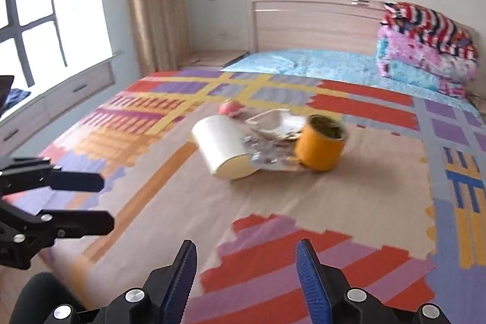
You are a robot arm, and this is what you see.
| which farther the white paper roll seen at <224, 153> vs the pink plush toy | the pink plush toy |
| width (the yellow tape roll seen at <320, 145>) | 4.3 cm |
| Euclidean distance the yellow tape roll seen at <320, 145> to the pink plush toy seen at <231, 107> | 15.5 cm |
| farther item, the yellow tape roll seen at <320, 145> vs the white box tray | the white box tray |
